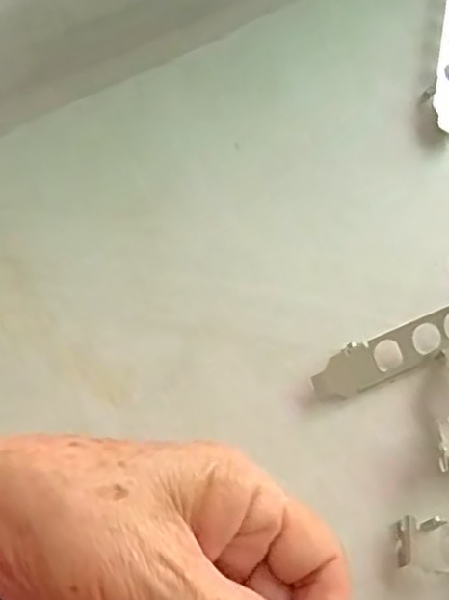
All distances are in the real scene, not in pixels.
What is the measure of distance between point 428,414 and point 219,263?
0.12 meters

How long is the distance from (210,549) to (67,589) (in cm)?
4.6

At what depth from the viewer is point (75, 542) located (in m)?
0.20

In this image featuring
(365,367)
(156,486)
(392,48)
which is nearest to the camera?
(156,486)

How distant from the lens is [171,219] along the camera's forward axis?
348 millimetres

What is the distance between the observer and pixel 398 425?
0.956ft

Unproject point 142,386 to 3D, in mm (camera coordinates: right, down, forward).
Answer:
(-36, 38, 311)

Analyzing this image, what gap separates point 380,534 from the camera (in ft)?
0.89

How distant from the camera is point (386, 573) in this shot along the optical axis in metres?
0.27

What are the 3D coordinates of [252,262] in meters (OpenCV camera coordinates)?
(0.013, -0.017, 0.334)

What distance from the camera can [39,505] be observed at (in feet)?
0.69

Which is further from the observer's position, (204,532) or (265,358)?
(265,358)

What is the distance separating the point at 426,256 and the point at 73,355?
0.17 metres

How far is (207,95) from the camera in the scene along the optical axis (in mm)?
376

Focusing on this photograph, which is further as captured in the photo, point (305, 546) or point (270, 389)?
point (270, 389)

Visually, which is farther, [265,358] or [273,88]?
[273,88]

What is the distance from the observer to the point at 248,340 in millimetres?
318

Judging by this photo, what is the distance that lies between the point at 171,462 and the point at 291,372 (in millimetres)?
96

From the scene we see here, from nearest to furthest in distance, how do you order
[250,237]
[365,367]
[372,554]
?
[372,554], [365,367], [250,237]

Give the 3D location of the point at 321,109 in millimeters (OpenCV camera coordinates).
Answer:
(49, -94, 365)

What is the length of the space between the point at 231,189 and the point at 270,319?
71 mm

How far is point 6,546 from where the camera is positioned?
20.7 centimetres

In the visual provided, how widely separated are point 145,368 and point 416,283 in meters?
0.13
